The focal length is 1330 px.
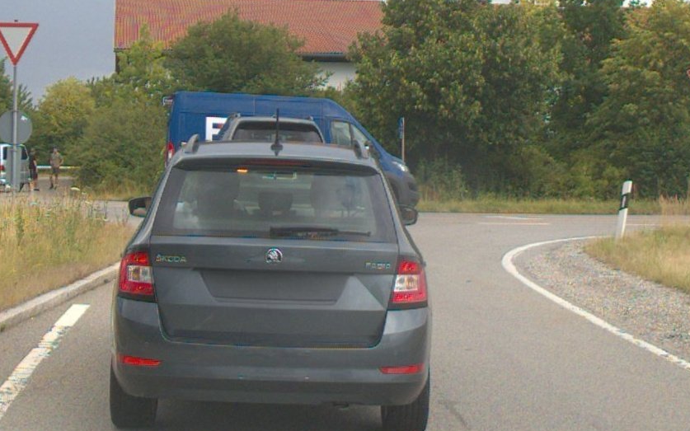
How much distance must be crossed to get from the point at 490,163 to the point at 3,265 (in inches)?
1598

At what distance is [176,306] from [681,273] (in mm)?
11051

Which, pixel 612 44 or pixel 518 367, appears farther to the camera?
pixel 612 44

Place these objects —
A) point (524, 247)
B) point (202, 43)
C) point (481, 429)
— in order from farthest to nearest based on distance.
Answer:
point (202, 43) → point (524, 247) → point (481, 429)

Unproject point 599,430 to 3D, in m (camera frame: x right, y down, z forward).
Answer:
(1.36, 1.10, 7.32)

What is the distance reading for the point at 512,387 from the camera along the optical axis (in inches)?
334

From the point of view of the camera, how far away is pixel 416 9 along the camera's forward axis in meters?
47.0

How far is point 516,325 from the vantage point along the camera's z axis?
1151 cm

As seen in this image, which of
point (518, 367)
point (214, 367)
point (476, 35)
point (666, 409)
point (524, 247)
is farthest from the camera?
point (476, 35)

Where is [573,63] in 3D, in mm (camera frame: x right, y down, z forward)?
(9249, -5898, 54202)

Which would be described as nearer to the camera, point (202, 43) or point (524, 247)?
point (524, 247)

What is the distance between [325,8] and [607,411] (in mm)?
66249

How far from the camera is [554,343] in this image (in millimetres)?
10579

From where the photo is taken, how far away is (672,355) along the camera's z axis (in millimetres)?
10126

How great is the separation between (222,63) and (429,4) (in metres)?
9.37

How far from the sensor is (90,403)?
7.45 m

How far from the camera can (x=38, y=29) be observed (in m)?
22.7

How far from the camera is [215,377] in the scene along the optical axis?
597 cm

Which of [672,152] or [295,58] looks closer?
[672,152]

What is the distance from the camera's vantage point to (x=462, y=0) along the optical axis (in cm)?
4758

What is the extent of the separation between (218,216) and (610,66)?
44.2 m

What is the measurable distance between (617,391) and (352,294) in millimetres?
2980

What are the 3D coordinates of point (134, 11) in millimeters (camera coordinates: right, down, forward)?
(-11017, -10158, 68859)
